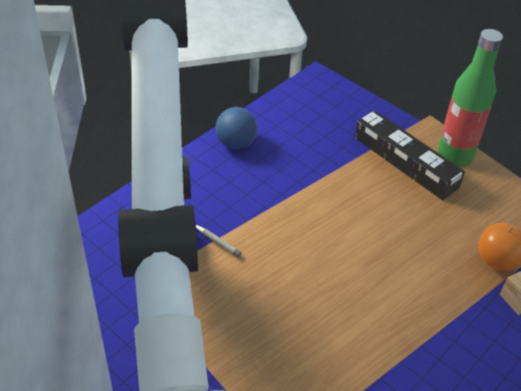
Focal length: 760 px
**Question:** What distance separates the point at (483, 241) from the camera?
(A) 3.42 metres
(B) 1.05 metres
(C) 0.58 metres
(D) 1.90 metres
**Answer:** B

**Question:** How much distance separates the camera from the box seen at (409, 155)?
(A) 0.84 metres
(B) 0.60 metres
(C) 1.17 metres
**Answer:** C

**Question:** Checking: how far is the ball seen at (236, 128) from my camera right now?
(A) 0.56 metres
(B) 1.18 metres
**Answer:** B

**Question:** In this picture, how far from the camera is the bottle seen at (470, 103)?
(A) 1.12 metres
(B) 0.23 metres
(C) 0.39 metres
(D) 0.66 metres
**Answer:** A

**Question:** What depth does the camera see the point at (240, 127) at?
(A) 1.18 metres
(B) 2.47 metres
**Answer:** A

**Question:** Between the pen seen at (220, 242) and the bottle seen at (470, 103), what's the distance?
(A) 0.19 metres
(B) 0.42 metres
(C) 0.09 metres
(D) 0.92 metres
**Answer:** B

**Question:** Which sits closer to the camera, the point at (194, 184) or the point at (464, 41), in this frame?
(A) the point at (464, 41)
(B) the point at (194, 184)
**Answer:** B

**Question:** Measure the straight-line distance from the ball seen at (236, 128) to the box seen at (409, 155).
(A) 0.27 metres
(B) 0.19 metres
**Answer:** A

